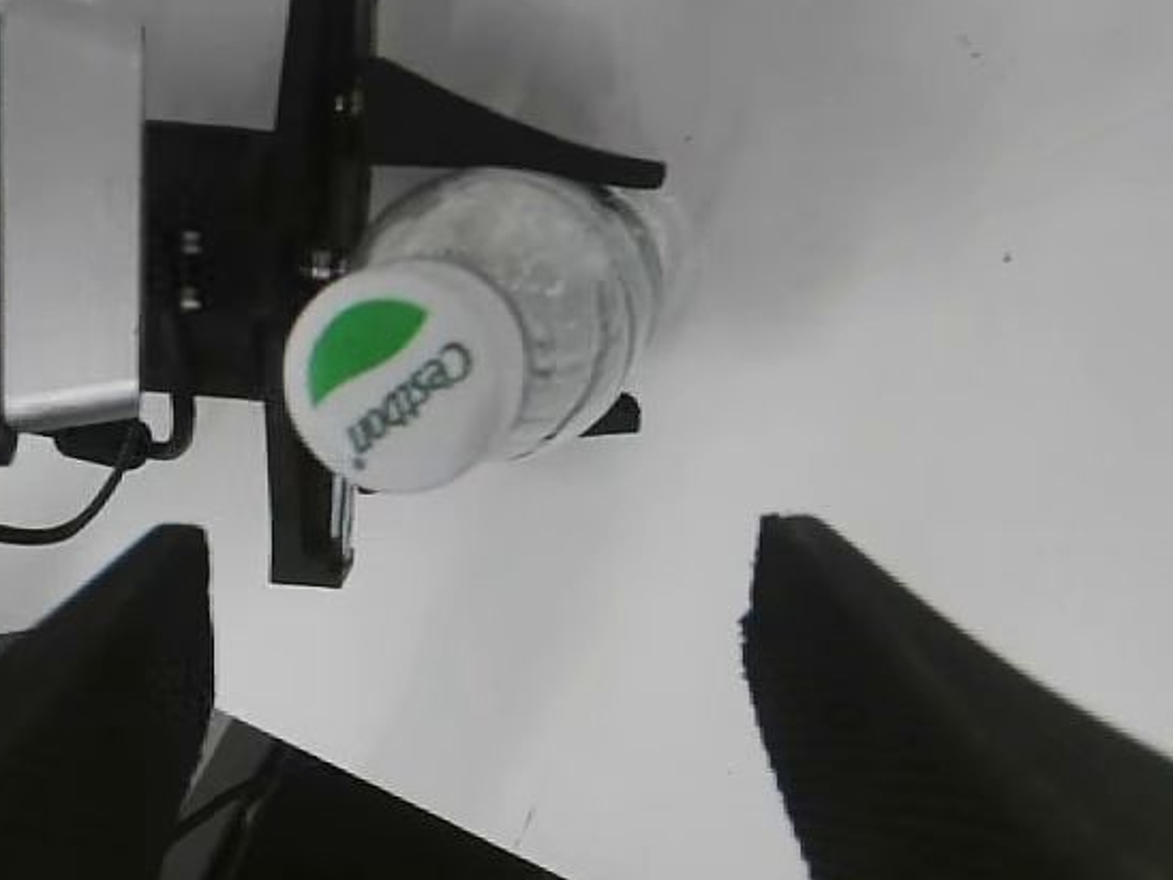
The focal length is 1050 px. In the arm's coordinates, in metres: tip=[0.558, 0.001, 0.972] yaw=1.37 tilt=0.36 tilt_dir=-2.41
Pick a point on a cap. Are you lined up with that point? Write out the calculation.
Cap: pixel (388, 373)
Spot straight below the gripper: (616, 404)
Error right in the picture: about -0.017 m
Error up in the picture: about 0.022 m
Picture right, in the arm's axes = (cos(yaw), sin(yaw)) = (cos(1.37), sin(1.37)) = (0.199, 0.980)
Picture up, in the arm's axes = (-sin(yaw), cos(yaw)) = (-0.980, 0.199)
Move = error right * picture right + error up * picture up = -0.017 * (0.199, 0.980) + 0.022 * (-0.980, 0.199) = (-0.025, -0.012) m
New position = tip + move = (0.558, 0.001) + (-0.025, -0.012) = (0.533, -0.011) m
Length of the move = sqrt((-0.025)^2 + (-0.012)^2) = 0.028 m
Lined up (within 0.02 m)? 0.028 >= 0.02, so no
